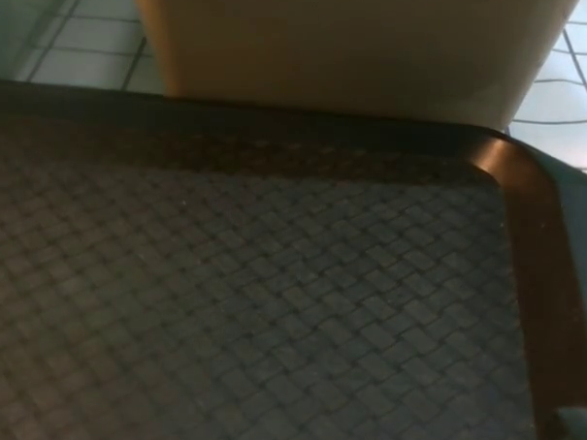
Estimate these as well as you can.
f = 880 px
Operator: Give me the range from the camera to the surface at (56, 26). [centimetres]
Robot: 53.1 centimetres
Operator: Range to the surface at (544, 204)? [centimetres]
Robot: 36.4 centimetres
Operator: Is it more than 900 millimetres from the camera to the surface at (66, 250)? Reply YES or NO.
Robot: NO
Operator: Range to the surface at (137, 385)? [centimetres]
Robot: 29.8 centimetres
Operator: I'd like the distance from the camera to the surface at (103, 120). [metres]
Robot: 0.426 metres
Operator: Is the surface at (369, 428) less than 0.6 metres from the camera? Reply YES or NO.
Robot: YES
